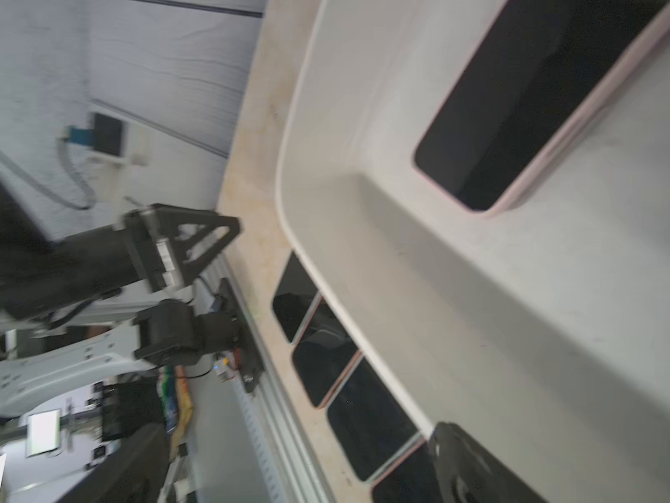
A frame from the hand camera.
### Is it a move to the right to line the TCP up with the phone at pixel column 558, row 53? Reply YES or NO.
YES

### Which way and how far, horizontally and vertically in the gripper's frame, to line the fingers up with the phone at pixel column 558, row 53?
right 13.4 centimeters, up 11.5 centimeters

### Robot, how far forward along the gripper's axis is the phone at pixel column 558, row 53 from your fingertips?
about 11.9 centimeters

